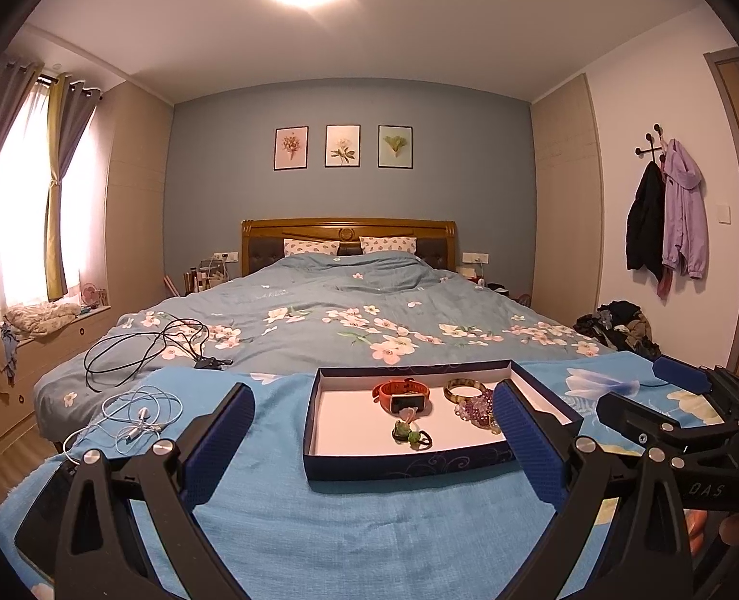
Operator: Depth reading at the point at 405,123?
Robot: 2.23 meters
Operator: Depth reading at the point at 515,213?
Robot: 2.42 meters
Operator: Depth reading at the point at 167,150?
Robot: 2.15 meters
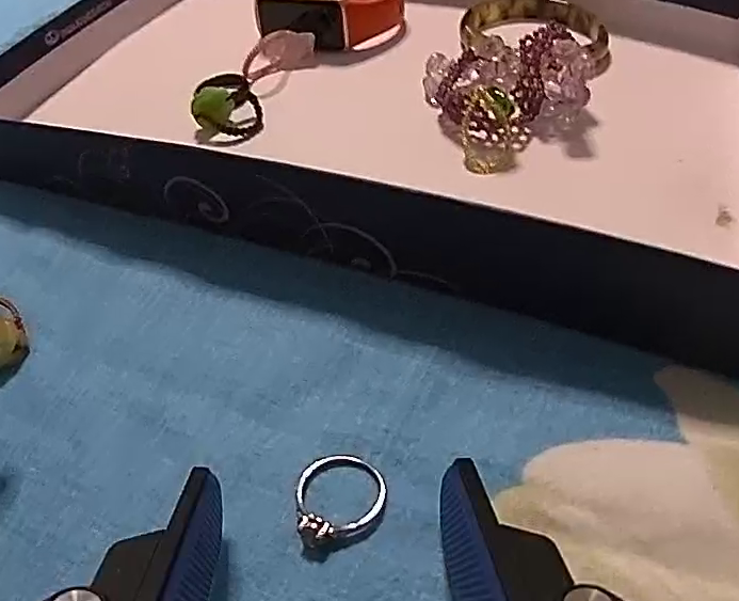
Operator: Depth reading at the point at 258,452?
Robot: 0.14 meters
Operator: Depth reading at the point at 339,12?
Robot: 0.24 meters
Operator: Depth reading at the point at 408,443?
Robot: 0.14 meters
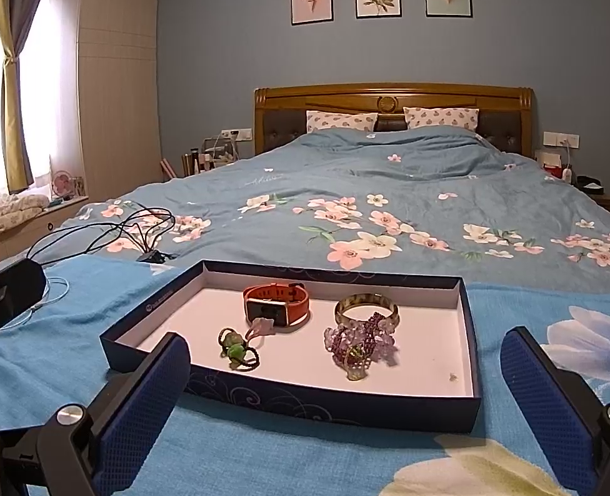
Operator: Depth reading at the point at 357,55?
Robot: 2.21 meters
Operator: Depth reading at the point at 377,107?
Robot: 2.19 meters
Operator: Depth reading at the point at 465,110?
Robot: 1.93 meters
